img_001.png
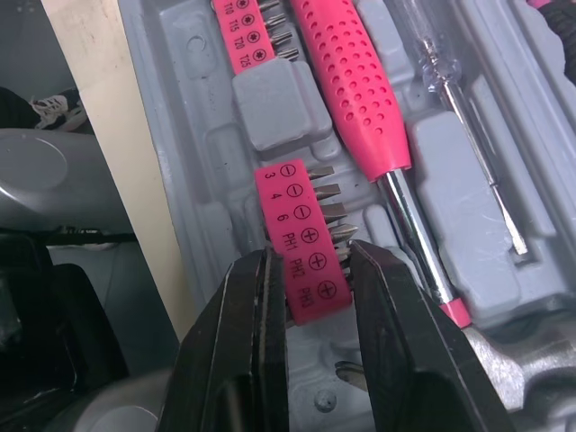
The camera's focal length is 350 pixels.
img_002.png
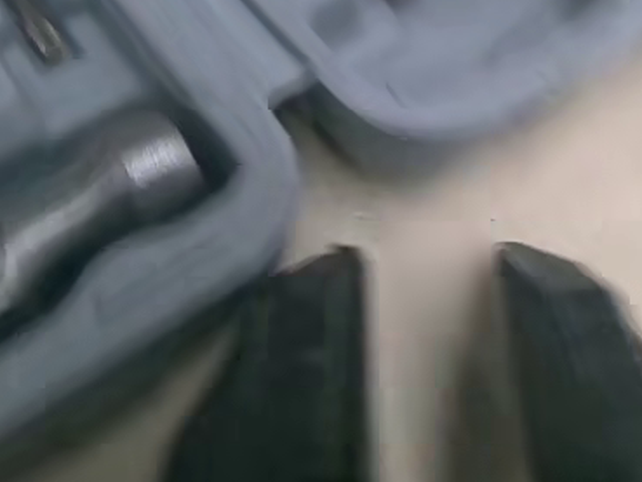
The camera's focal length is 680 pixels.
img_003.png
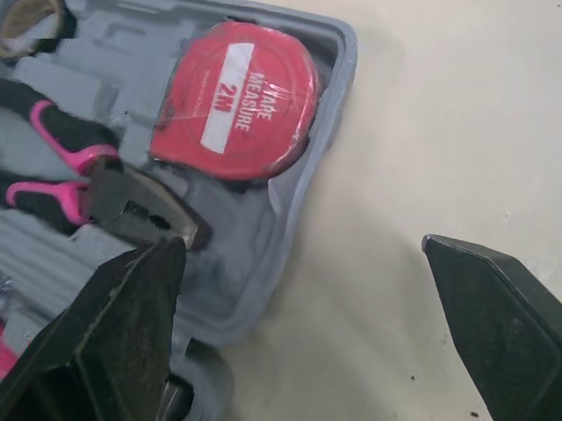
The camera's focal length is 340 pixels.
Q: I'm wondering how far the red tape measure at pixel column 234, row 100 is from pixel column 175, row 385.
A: 9.8 cm
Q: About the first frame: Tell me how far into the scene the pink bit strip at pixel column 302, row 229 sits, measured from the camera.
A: 9.9 cm
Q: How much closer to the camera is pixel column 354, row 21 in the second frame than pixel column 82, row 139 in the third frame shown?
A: 2.7 cm
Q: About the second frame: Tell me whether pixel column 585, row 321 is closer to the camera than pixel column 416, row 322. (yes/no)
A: Yes
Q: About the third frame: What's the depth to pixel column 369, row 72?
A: 13.6 cm
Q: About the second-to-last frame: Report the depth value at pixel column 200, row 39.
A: 9.7 cm
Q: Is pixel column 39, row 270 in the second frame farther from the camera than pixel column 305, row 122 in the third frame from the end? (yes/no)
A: No
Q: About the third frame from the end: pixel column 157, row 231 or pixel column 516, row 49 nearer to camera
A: Pixel column 516, row 49
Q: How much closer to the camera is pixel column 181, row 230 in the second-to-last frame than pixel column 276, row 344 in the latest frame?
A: 4.4 cm
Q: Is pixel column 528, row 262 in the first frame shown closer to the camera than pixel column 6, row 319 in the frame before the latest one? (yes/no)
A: No
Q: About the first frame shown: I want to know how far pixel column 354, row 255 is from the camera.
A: 9.5 cm
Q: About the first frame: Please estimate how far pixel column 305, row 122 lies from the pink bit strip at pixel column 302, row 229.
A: 4.2 cm
